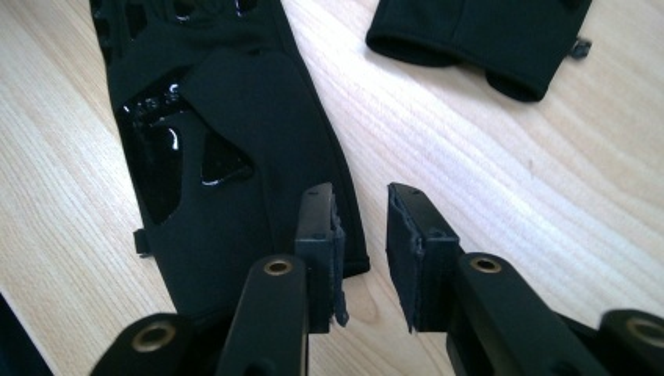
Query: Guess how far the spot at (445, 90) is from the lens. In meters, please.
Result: The spot at (445, 90) sits about 0.173 meters away.
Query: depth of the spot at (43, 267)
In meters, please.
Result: Roughly 0.157 meters.
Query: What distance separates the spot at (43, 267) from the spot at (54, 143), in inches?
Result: Somewhere around 2.5 inches.
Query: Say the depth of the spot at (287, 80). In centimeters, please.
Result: 17.0 centimeters or so.
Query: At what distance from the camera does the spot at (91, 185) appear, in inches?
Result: Its depth is about 6.6 inches.
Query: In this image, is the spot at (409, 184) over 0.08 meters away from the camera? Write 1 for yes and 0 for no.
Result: 1
